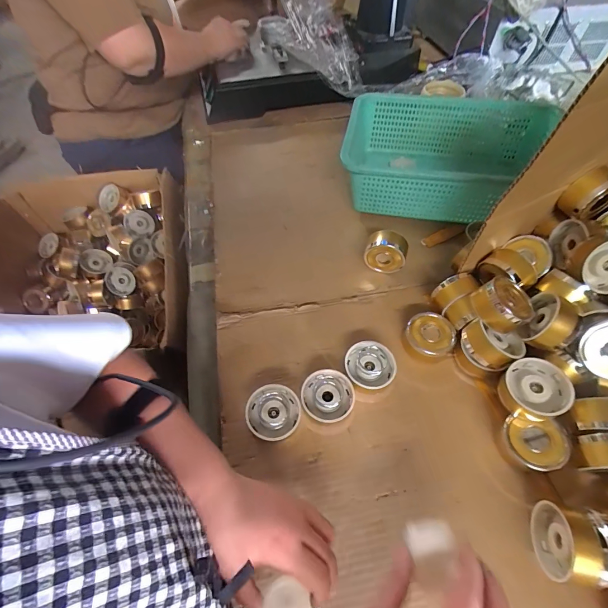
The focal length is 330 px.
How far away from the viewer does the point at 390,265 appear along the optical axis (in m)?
0.527

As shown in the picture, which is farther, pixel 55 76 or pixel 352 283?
pixel 55 76

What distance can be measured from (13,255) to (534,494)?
1.132 m

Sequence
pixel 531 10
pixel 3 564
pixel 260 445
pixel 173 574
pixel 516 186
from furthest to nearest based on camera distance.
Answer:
pixel 531 10 > pixel 260 445 > pixel 516 186 > pixel 173 574 > pixel 3 564

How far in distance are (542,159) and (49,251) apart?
1034 millimetres

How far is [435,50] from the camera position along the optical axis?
44.38 inches

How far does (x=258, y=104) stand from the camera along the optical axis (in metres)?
0.880

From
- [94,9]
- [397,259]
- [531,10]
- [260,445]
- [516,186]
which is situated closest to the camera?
[516,186]

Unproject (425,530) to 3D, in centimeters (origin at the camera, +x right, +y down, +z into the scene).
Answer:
(10.8, 20.2, 29.3)

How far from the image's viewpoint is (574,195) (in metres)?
0.443

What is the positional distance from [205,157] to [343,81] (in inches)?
15.95

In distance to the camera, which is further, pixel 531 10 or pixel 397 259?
pixel 531 10

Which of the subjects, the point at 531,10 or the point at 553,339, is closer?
the point at 553,339

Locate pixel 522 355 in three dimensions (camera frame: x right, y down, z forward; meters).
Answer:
(0.262, 0.062, 0.394)

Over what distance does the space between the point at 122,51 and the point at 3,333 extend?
2.395 feet

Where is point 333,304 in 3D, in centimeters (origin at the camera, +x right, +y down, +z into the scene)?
(4.6, 0.1, 51.7)

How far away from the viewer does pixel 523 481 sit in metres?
0.379

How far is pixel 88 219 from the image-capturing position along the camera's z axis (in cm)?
81.8

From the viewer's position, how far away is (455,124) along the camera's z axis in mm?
688

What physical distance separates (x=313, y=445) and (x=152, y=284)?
0.566 meters

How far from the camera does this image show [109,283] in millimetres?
780

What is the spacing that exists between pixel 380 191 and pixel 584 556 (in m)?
0.516

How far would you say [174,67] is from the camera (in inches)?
32.53
